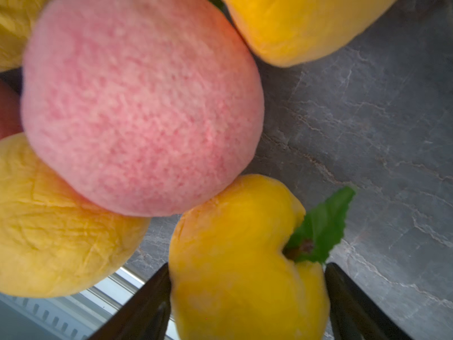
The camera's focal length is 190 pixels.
**Question:** Robot, how far are your fingertips from the leafed yellow peach located at 230,235? Say it as you would aloud.
**Answer:** Three centimetres.

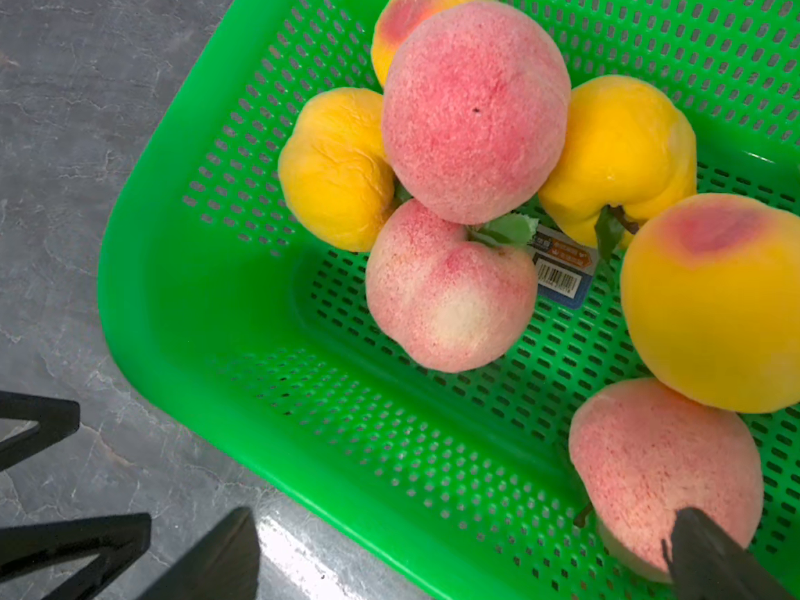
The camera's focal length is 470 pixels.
**Question:** Robot, how far are your fingertips from the pink peach located at 661,469? Say it as you would aloud.
**Answer:** Eleven centimetres.

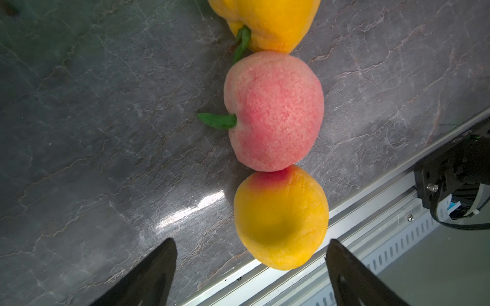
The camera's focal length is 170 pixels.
**Question:** Robot, how far are your fingertips from the frontmost yellow peach located at 281,217? Say it as you would aloud.
**Answer:** Three centimetres.

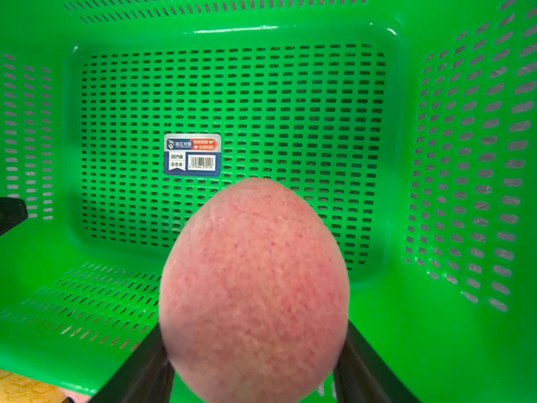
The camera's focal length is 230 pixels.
**Question:** Robot, how far are your fingertips from the bright green perforated plastic basket located at 482,140? Say it as you would aloud.
**Answer:** Fourteen centimetres.

